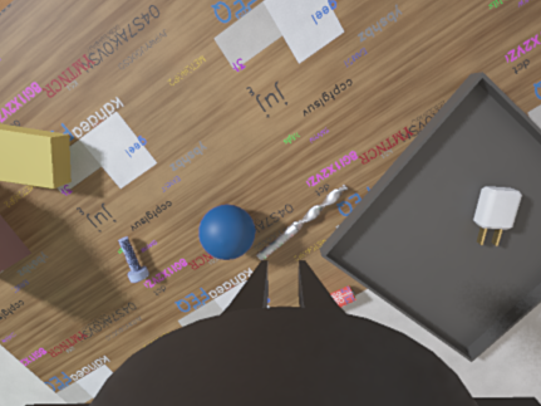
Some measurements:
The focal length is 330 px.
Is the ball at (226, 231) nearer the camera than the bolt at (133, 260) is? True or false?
true
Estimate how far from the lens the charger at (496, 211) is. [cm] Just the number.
24.2
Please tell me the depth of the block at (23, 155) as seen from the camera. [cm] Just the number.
24.3
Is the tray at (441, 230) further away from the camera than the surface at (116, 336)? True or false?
false
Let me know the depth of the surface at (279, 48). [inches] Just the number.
9.2
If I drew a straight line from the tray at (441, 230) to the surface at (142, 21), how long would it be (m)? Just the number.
0.277
